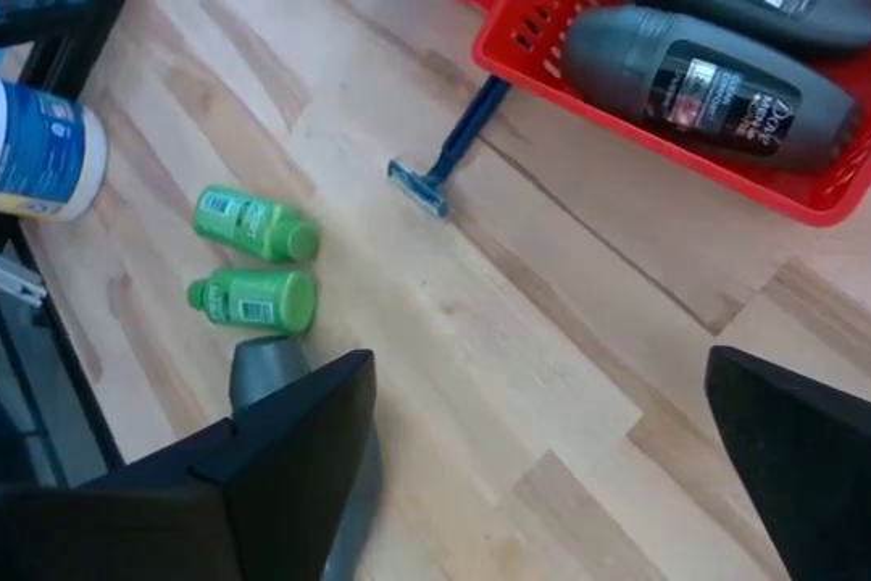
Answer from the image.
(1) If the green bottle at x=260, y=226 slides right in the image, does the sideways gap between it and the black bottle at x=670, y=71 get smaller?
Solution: yes
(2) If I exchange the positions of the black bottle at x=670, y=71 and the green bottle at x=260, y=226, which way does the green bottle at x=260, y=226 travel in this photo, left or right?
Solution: right
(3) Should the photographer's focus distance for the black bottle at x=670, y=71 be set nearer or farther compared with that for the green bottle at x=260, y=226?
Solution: nearer
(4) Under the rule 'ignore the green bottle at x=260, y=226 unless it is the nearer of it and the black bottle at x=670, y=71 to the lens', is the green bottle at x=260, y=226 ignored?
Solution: yes
